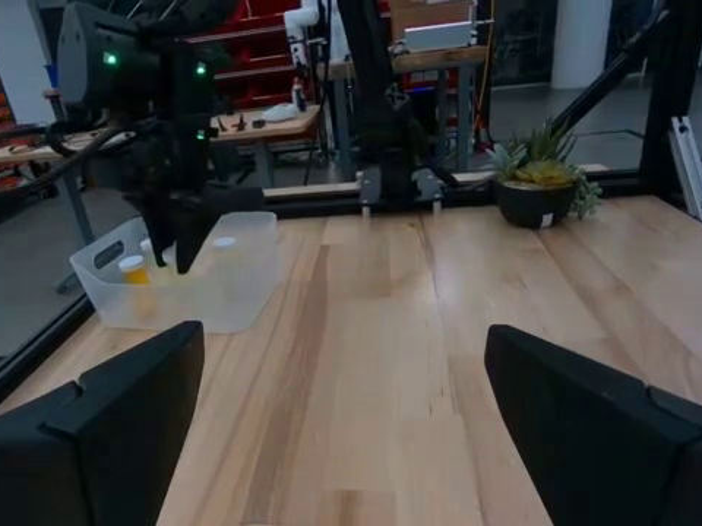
1. I'd like the distance from the camera to the surface at (106, 222). [inches] Just the number.
131.1
2. Find the distance between the surface at (670, 171) and the surface at (631, 62). [inches] Just the number.
6.3
3. What distance separates the surface at (670, 171) from the camera, in inches? Just the number.
27.1
4. Guess how far the surface at (12, 405) is from the lens. [inches] Just the number.
15.4
5. Taking depth into account, what's the distance between the surface at (609, 368) and the surface at (12, 405), in inches? Just the number.
18.6
6. Kindly provide the distance between the surface at (617, 279) and the surface at (106, 222). [inches] Just the number.
138.5
7. How far is the surface at (617, 279) from where the picture was taken, in inches? Just the number.
19.7
